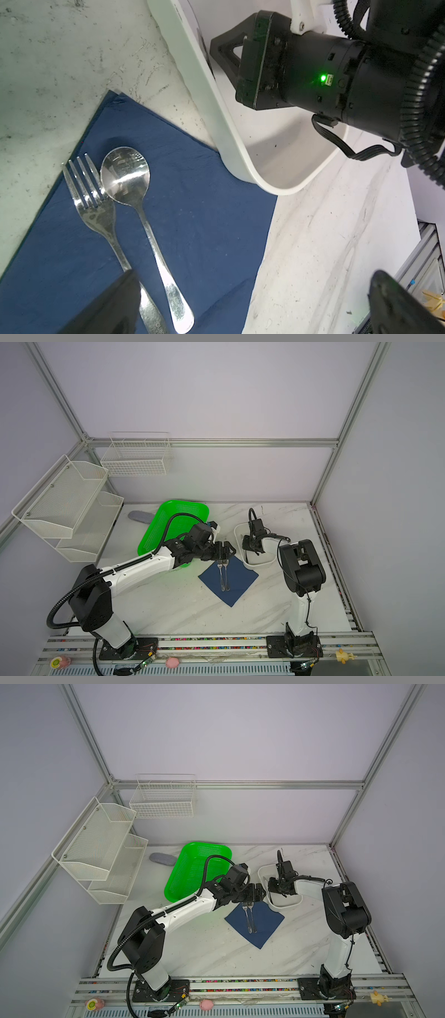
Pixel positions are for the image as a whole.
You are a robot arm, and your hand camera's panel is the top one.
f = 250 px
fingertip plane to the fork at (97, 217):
4 inches
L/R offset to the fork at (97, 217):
5 inches left
